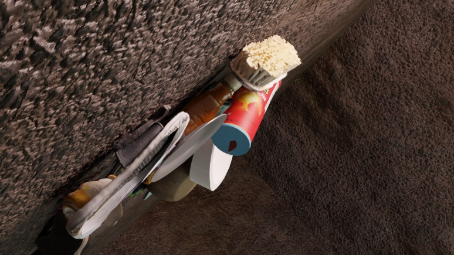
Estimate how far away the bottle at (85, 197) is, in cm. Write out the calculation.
Opposite edges: (65, 217), (114, 175)
Actual span across the line of sight ≈ 10.9 cm
Span in pixels = √((114 - 65)² + (217 - 175)²) = 65 px
Focal length ≈ 540 px
Depth = focal length · actual span / span in pixels = 540 · 10.9 / 65 = 90.6 cm
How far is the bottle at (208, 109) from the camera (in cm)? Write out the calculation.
Opposite edges: (231, 73), (185, 136)
Actual span across the line of sight ≈ 14.4 cm
Span in pixels = √((231 - 185)² + (136 - 73)²) = 78 px
Depth = focal length · actual span / span in pixels = 540 · 14.4 / 78 = 99.7 cm
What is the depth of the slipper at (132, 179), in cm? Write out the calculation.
Opposite edges: (69, 235), (189, 118)
Actual span across the line of sight ≈ 26.0 cm
Span in pixels = √((189 - 69)² + (235 - 118)²) = 168 px
Depth = focal length · actual span / span in pixels = 540 · 26.0 / 168 = 83.6 cm
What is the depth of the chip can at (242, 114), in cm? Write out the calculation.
Opposite edges: (277, 81), (241, 155)
Actual span across the line of sight ≈ 17.0 cm
Span in pixels = √((277 - 241)² + (155 - 81)²) = 82 px
Depth = focal length · actual span / span in pixels = 540 · 17.0 / 82 = 112.0 cm
